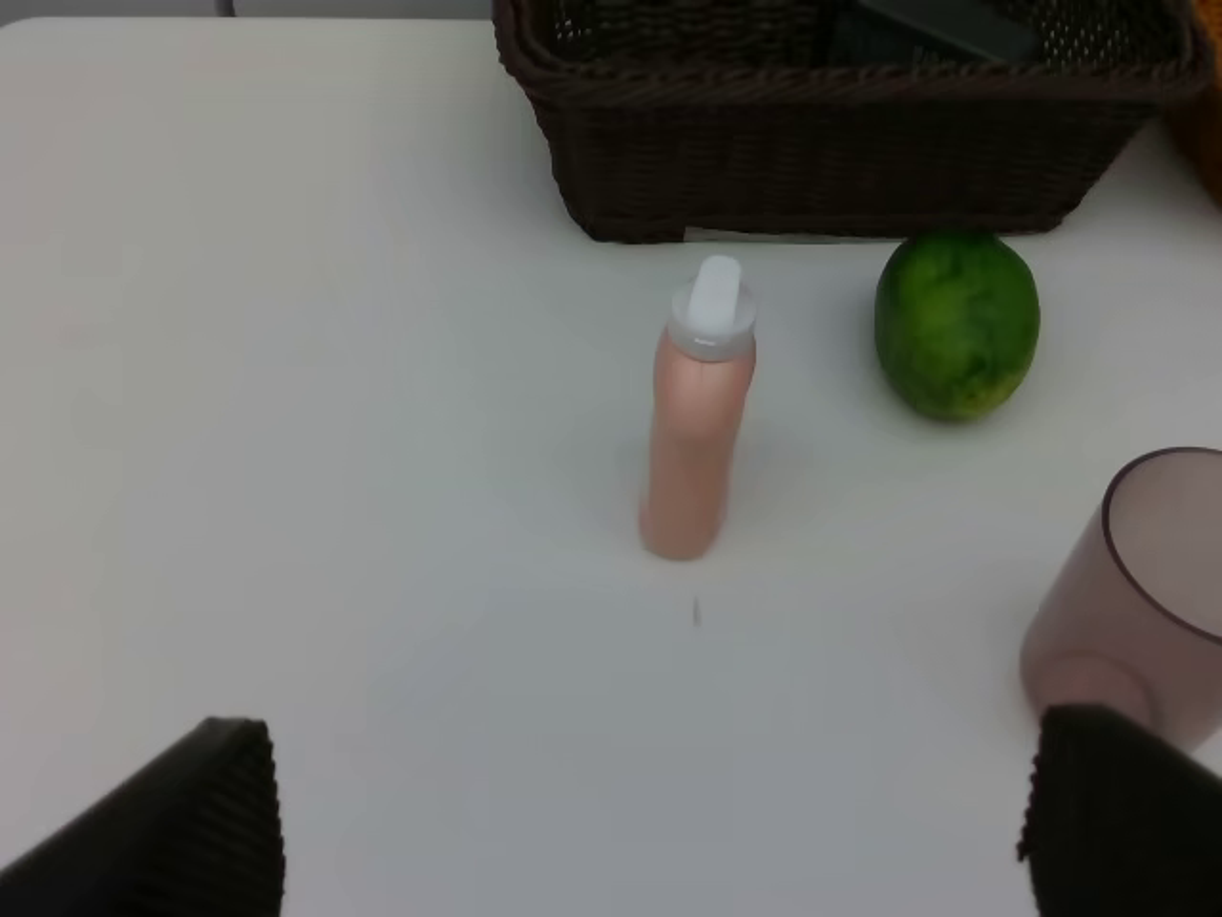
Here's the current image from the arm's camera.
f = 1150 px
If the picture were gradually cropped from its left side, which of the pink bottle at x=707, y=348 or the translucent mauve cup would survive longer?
the translucent mauve cup
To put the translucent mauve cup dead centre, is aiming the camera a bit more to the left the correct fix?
no
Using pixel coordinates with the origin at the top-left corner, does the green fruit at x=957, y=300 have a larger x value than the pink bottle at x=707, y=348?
yes
